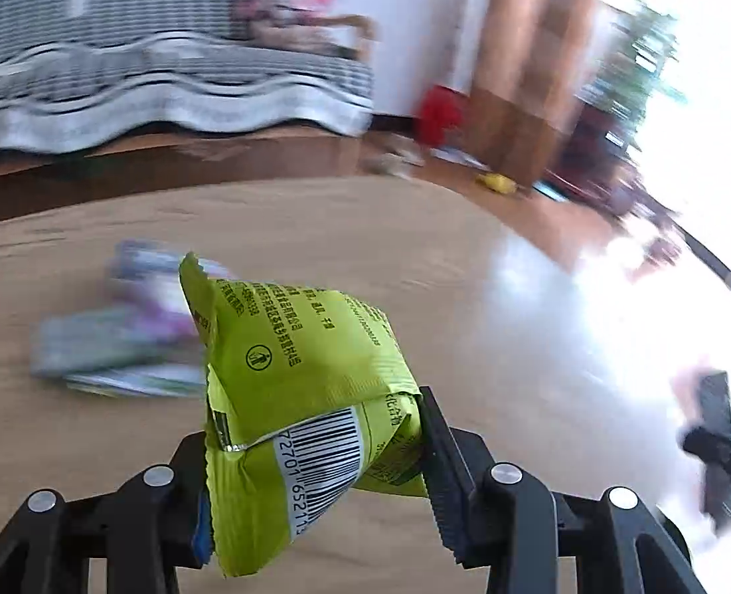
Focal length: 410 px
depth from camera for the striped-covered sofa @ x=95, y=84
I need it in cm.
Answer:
71.9 centimeters
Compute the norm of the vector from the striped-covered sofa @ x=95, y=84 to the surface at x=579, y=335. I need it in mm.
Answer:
1074 millimeters
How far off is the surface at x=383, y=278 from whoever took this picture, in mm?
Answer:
381 millimeters
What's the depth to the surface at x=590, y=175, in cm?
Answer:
222.0 centimeters
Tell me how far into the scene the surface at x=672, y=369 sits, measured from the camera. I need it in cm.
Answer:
119.6 centimeters
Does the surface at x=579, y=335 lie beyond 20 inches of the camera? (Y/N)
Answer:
N
